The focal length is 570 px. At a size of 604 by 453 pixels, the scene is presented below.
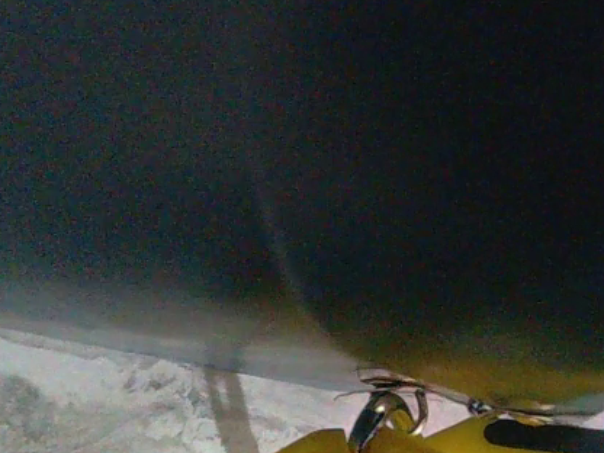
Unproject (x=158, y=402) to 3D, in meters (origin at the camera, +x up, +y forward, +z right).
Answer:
(-0.033, 0.106, -0.026)

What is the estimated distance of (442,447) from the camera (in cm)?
11.2

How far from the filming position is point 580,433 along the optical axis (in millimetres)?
111

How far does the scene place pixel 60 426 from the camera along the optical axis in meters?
0.087

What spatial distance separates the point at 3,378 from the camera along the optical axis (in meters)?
0.079

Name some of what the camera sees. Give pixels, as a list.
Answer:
- dark tin (315, 121)
- curved silver shackle (384, 414)

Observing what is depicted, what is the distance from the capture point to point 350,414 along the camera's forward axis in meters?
0.191

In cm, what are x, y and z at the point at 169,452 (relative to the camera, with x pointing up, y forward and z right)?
(-4.3, 10.9, -2.5)

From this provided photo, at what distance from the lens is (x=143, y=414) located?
10.3 cm

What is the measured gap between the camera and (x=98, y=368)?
0.308 feet

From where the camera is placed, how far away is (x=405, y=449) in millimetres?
79
